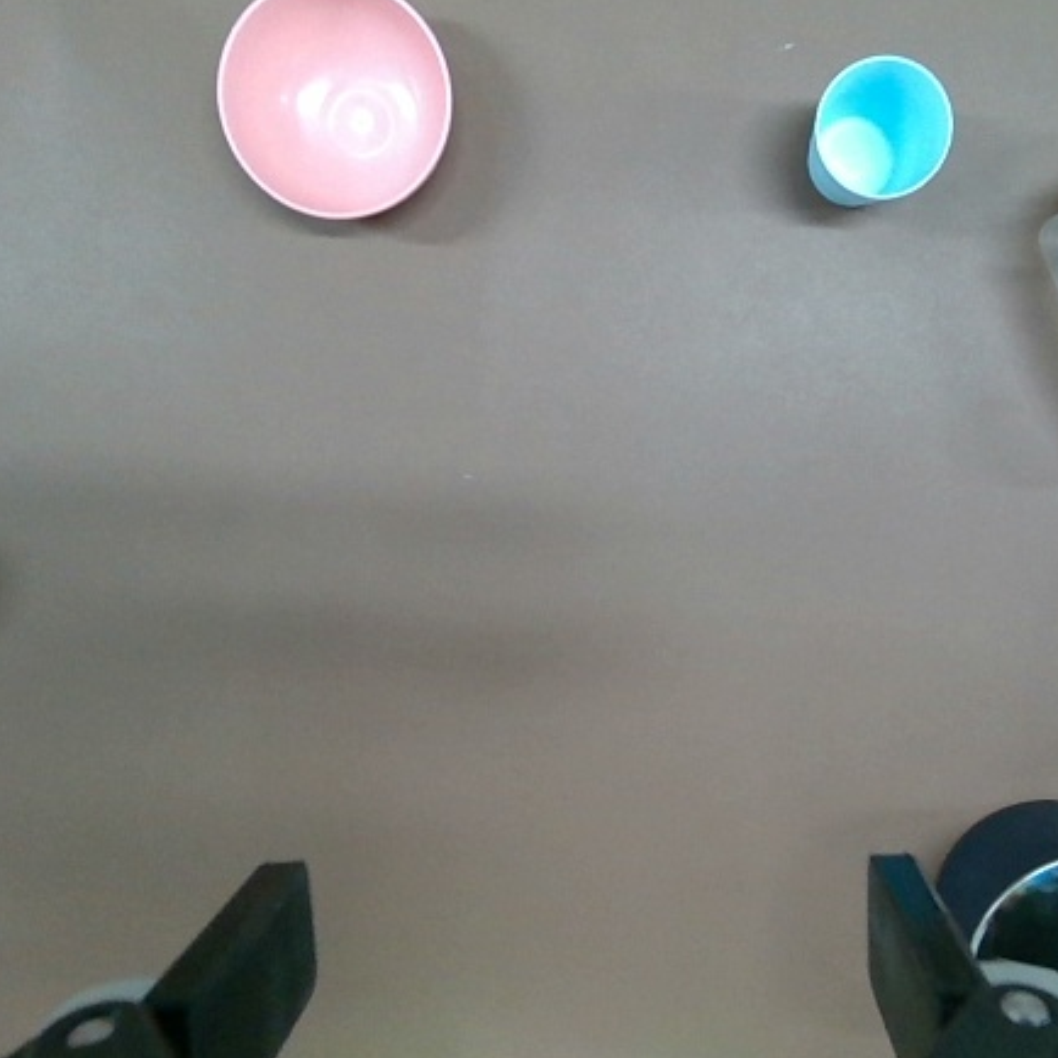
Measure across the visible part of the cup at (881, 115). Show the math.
Actual size ~ 8.3 cm
Edges: (881, 57), (881, 201)
Apparent size = 201 - 57 = 144 px
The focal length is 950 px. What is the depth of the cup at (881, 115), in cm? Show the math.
Depth = focal length * actual size / apparent size = 950 * 8.3 / 144 = 54.8 cm
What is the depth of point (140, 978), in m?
0.680
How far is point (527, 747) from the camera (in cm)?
65.5
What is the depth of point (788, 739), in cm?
65.6
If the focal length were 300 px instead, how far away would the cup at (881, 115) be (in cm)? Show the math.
Depth = focal length * actual size / apparent size = 300 * 8.3 / 144 = 17.3 cm
